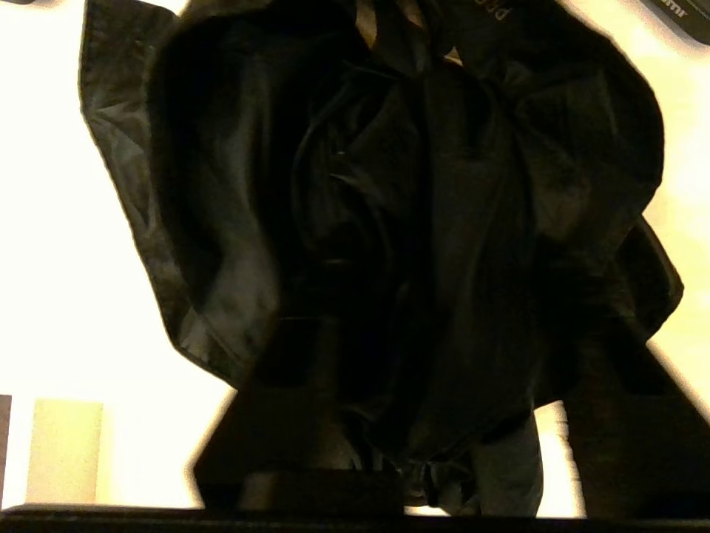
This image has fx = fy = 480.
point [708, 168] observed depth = 0.190 m
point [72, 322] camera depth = 0.191 m
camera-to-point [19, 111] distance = 0.198 m
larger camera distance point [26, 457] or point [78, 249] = point [26, 457]
